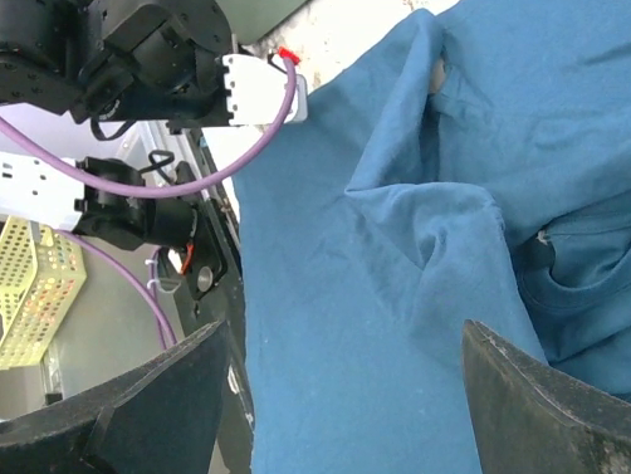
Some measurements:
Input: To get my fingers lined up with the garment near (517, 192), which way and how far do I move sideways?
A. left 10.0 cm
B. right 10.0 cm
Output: B. right 10.0 cm
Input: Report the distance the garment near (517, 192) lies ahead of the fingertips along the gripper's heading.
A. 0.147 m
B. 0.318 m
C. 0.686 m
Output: A. 0.147 m
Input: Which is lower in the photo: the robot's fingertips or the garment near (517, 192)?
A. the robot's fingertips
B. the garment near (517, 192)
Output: A. the robot's fingertips
